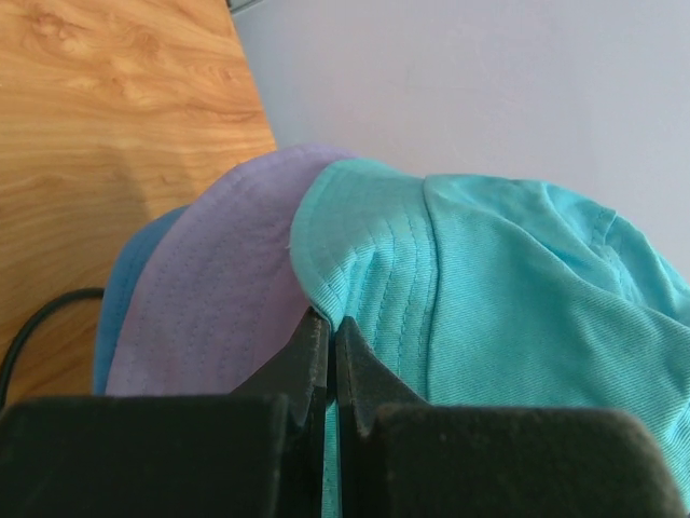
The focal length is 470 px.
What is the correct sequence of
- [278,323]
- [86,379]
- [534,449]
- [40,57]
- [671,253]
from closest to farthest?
1. [534,449]
2. [278,323]
3. [86,379]
4. [40,57]
5. [671,253]

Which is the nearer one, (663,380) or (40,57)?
(663,380)

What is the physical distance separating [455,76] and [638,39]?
23.8 centimetres

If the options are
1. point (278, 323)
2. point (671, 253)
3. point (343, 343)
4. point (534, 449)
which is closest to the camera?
point (534, 449)

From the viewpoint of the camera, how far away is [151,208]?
0.348 metres

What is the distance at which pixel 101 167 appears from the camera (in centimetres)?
30.9

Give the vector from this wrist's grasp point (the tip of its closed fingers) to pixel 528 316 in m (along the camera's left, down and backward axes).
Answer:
(-0.070, 0.001, -0.019)

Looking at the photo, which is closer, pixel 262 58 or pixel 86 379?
pixel 86 379

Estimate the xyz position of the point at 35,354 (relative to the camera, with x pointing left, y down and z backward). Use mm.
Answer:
(155, 48, -226)

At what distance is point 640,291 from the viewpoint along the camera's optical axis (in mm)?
186

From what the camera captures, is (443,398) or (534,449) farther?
(443,398)

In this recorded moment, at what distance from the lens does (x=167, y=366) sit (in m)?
0.149

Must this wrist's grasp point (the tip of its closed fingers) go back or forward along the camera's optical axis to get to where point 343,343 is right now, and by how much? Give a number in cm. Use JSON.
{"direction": "back", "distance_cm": 3.8}

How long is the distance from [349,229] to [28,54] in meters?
0.253

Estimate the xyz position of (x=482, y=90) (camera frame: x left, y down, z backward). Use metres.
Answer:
(-0.197, -0.243, -0.674)

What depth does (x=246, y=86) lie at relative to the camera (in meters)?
0.608

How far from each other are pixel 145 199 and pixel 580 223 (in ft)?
0.950

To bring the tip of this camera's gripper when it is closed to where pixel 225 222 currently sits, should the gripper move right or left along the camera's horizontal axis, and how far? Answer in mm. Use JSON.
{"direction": "left", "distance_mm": 39}

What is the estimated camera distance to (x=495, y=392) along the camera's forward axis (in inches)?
6.25

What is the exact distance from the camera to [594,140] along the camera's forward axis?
0.665 meters

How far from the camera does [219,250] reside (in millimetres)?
162

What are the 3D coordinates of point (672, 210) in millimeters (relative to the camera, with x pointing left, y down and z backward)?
(-466, -68, -668)

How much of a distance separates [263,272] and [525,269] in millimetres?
95

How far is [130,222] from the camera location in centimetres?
32.3

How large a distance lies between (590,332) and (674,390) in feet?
0.098

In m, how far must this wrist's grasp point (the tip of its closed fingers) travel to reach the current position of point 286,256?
0.027

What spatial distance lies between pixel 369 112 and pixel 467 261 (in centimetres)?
58.4
